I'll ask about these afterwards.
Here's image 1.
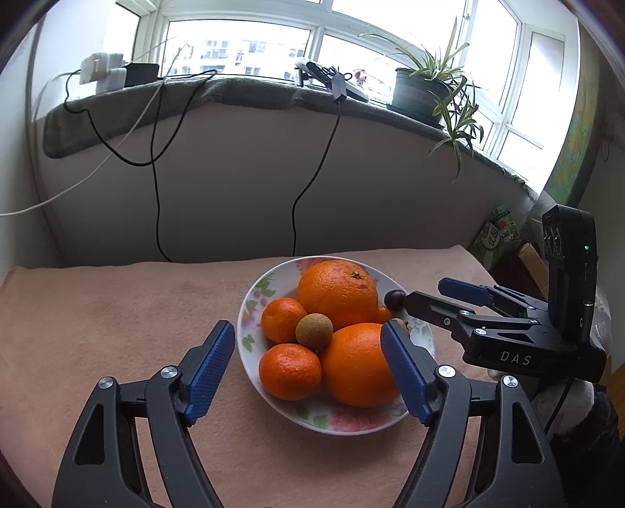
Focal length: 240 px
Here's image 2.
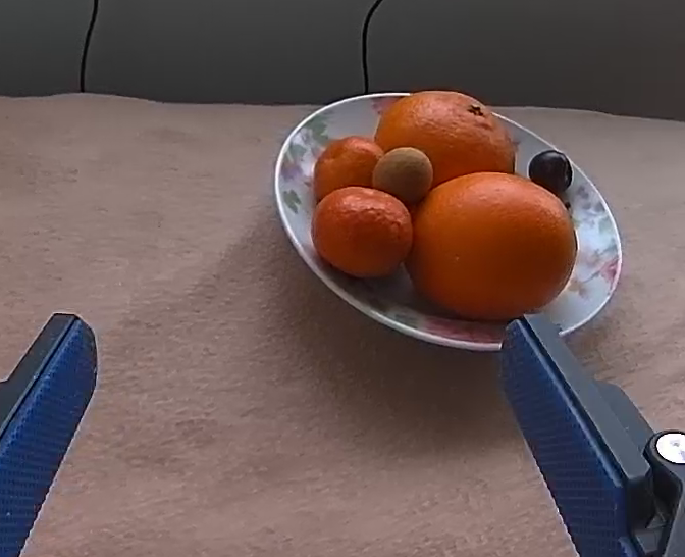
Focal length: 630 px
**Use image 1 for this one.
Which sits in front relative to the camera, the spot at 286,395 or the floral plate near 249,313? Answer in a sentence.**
The nearer to the camera, of the spot at 286,395 and the floral plate near 249,313, is the spot at 286,395.

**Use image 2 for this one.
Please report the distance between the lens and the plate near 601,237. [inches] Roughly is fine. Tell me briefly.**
The plate near 601,237 sits 12 in from the camera.

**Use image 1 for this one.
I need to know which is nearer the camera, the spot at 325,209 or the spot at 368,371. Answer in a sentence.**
Of the spot at 325,209 and the spot at 368,371, the one in front from the camera's view is the spot at 368,371.

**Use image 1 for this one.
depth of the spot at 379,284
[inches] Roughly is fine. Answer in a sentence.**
The estimated depth of the spot at 379,284 from the camera is 10 in.

